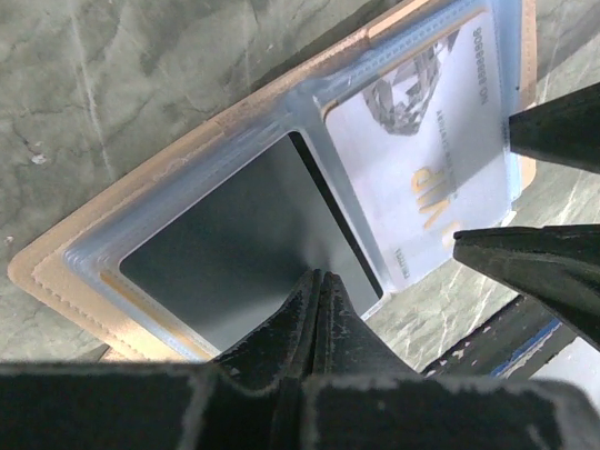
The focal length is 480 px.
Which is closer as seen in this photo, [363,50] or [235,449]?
[235,449]

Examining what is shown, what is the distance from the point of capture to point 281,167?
125mm

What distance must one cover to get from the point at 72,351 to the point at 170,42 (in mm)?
88

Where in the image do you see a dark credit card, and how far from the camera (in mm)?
[218,233], 126 mm

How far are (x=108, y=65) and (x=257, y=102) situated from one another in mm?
34

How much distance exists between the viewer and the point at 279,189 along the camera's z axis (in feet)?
0.419

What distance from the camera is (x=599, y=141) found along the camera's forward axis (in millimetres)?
135

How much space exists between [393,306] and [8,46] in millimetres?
162

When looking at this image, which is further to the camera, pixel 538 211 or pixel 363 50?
pixel 538 211

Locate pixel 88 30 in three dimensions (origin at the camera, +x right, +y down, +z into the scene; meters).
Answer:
(-0.041, -0.038, 0.096)

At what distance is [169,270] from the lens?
0.124 meters

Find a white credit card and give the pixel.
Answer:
[429, 167]

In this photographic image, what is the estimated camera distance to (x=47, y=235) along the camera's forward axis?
0.114 metres

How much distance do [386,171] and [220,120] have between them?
5.0 cm

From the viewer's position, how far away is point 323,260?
0.492 ft

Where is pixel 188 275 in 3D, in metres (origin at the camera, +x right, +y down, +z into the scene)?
(-0.029, 0.013, 0.128)

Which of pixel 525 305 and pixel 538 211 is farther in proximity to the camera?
pixel 525 305

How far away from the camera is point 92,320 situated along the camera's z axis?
0.128 metres

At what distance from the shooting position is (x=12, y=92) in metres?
0.097
